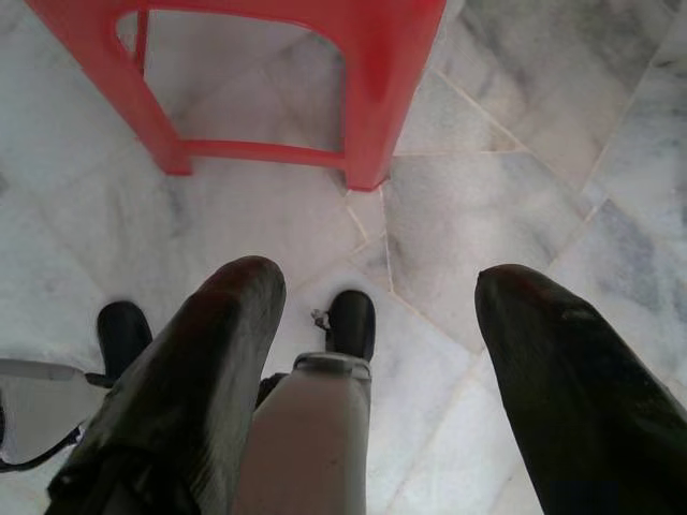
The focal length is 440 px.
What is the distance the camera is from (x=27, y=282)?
62.7 centimetres

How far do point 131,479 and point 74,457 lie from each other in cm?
1.5

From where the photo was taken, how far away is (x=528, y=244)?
0.670m

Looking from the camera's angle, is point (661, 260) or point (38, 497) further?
point (661, 260)

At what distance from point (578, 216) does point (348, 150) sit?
41.9cm

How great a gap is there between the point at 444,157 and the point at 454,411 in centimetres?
39.2

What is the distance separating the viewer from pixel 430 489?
0.652 metres

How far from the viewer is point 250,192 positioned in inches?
25.37

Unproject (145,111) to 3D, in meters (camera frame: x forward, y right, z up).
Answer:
(0.422, -0.192, 0.139)

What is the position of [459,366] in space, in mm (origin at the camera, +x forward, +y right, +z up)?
(660, 184, -176)

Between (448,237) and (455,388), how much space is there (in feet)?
0.766

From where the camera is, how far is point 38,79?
2.067ft

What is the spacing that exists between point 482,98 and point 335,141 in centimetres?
24.1

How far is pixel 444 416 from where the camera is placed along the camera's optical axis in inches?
25.83

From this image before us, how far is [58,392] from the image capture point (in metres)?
0.535

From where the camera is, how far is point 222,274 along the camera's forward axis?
104 millimetres

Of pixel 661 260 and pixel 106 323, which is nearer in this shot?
pixel 106 323

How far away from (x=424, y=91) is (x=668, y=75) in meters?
0.403

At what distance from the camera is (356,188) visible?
25.05 inches

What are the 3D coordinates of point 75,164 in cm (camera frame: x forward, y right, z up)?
(63.2, -39.1, 12.9)
